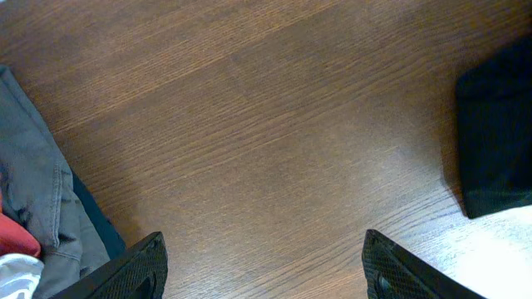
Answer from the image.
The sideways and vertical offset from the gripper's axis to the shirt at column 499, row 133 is 235 millimeters to the right and 31 millimeters down.
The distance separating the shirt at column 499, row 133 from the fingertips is 298 millimeters.
